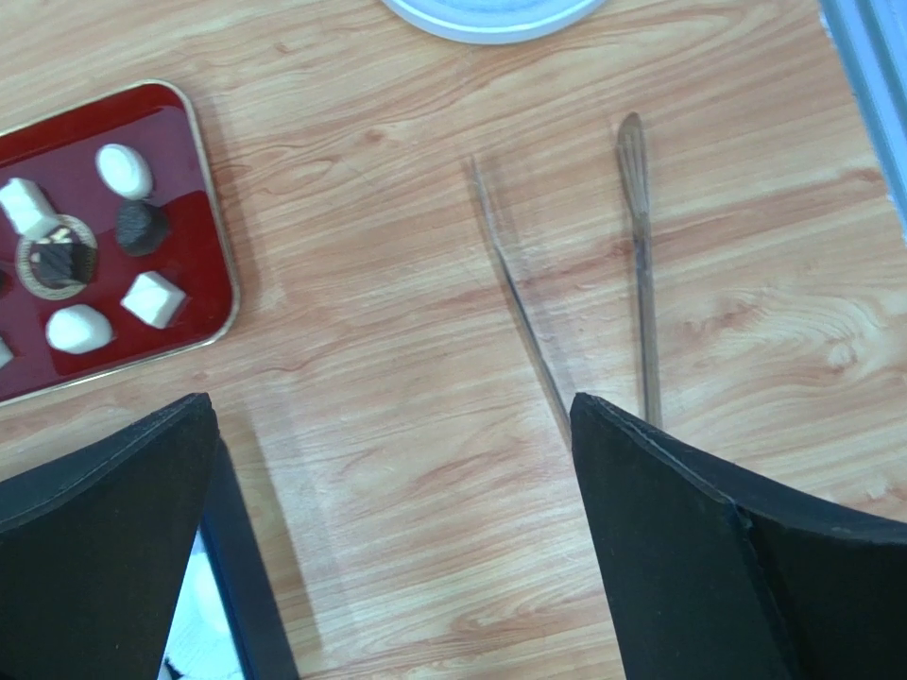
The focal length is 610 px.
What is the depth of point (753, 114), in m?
0.343
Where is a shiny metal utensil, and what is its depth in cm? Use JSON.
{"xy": [629, 149], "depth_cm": 35.1}
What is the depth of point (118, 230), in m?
0.371
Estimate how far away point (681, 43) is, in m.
0.349
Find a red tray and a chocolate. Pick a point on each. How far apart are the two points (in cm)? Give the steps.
Red tray: pixel (142, 119), depth ≈ 38.5 cm
Chocolate: pixel (142, 228), depth ≈ 36.8 cm
Gap in the image plane ≈ 7.3 cm
Depth gap = 38.5 - 36.8 = 1.7 cm
Total distance = sqrt(gap in the image plane^2 + depth gap^2) = sqrt(7.3^2 + 1.7^2) = 7.5 cm
